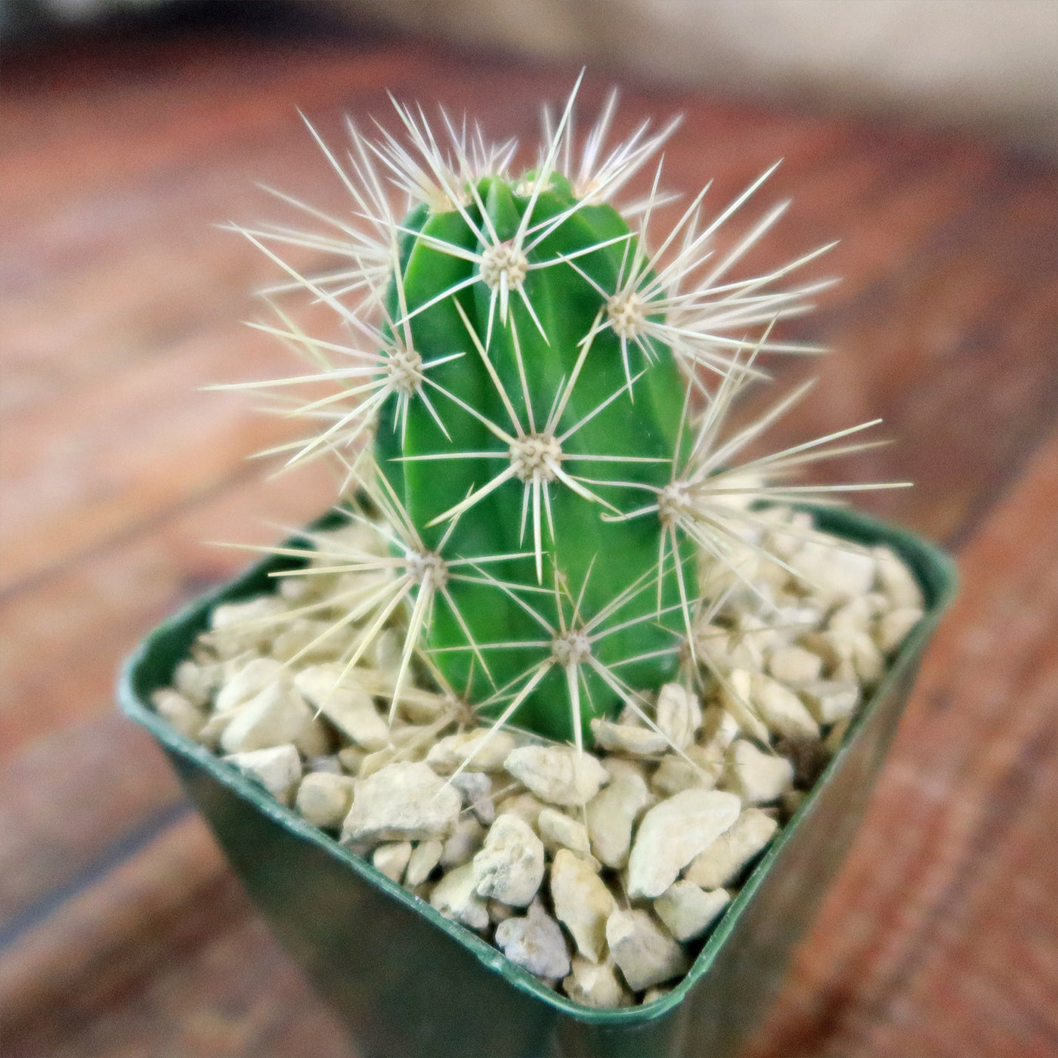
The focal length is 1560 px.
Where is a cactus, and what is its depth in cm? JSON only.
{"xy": [536, 416], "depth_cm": 13.5}
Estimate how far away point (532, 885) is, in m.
0.133
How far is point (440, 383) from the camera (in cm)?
13.7
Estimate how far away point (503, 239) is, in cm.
13.4
